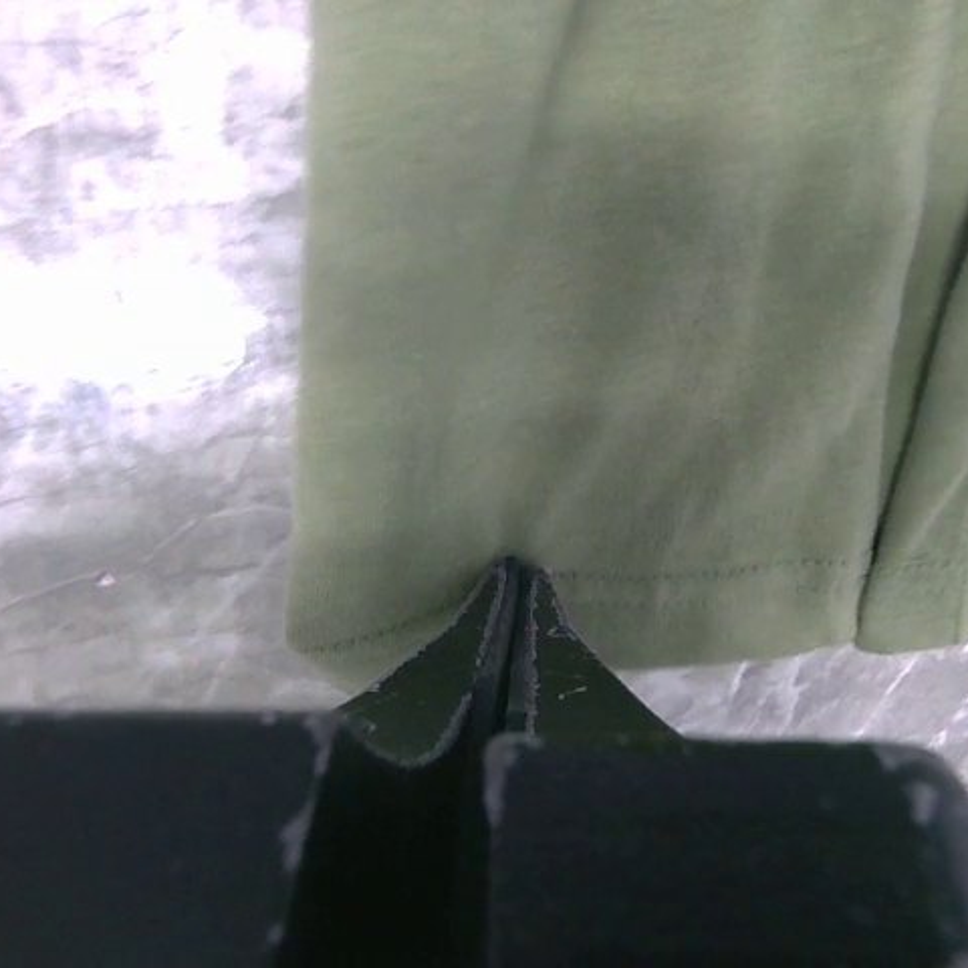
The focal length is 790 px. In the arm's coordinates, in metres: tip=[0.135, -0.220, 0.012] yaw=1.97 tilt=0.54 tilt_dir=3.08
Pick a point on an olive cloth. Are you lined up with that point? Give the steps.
Olive cloth: at (779, 321)
Going straight down, the gripper lands at: (520, 577)
Offset right in the picture ≈ 0.046 m
Offset up in the picture ≈ 0.048 m
Picture right, in the arm's axes = (cos(yaw), sin(yaw)) = (cos(1.97), sin(1.97)) = (-0.389, 0.921)
Picture up, in the arm's axes = (-sin(yaw), cos(yaw)) = (-0.921, -0.389)
Move = offset right × picture right + offset up × picture up = 0.046 × (-0.389, 0.921) + 0.048 × (-0.921, -0.389) = (-0.062, 0.024) m
Target = tip + move = (0.135, -0.220) + (-0.062, 0.024) = (0.073, -0.196) m
Length of the move = √((-0.062)² + 0.024²) = 0.066 m
Lined up (within 0.02 m)? 0.066 ≥ 0.02, so no
